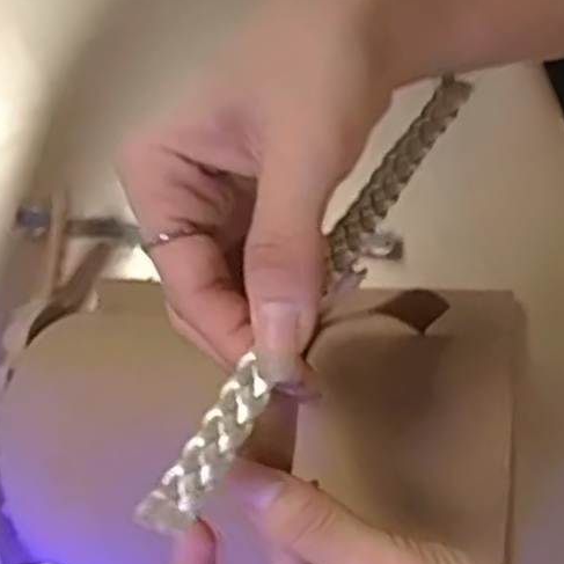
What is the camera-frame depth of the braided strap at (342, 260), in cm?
26.6
